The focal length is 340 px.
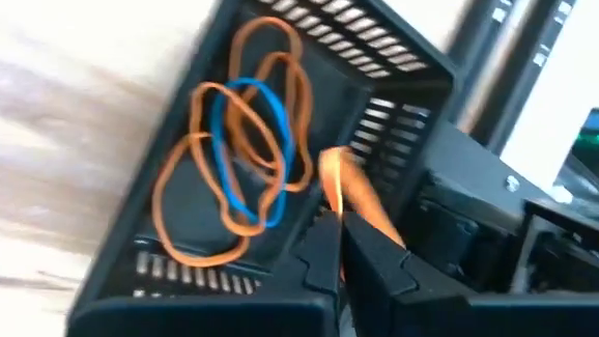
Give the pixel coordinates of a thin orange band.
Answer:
[361,209]

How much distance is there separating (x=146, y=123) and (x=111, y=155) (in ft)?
0.069

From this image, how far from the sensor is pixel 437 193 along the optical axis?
198mm

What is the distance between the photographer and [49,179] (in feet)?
0.493

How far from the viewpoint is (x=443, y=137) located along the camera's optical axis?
202 mm

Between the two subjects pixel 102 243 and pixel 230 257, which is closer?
pixel 102 243

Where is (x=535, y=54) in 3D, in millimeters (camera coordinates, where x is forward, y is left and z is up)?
(234, -171, 83)

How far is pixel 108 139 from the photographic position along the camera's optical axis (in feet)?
0.510

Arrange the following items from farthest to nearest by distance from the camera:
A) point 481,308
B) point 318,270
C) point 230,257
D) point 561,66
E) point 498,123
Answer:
point 561,66 → point 498,123 → point 230,257 → point 318,270 → point 481,308

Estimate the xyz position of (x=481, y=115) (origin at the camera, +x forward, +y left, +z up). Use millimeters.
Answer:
(240, -134, 39)

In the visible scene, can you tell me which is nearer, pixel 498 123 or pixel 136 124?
pixel 136 124

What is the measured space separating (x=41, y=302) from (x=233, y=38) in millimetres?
153

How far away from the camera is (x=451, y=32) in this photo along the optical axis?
22.0cm

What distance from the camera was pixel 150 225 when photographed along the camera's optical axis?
6.76 inches

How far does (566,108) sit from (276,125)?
28.2 centimetres

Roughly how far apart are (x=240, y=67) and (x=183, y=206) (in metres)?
0.077

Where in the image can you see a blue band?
(247, 149)

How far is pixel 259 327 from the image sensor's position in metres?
0.036

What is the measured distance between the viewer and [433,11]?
0.212 meters
